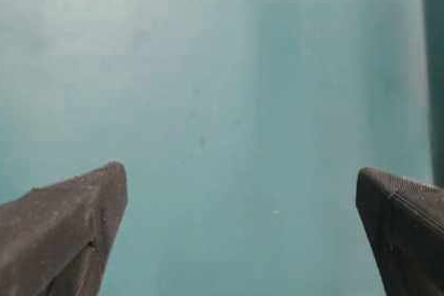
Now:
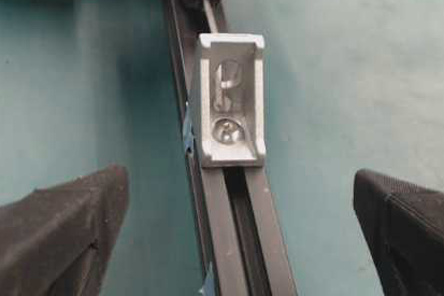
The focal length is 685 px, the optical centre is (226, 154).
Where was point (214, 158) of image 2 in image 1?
out of view
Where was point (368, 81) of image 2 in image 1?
out of view
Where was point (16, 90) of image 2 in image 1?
out of view
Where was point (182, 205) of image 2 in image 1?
out of view
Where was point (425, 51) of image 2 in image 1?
out of view
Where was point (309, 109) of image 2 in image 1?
out of view
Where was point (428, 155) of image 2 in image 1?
out of view
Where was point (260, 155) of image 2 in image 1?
out of view
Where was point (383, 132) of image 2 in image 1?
out of view
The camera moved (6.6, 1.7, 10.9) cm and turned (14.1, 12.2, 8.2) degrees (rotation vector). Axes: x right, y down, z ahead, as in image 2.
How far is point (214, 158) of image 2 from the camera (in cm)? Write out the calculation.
In image 1: out of view, so can't triangulate
Depth by eye ~ 19.5 cm
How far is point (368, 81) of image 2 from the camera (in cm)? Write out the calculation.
In image 1: out of view, so can't triangulate
Depth by eye ~ 29.5 cm
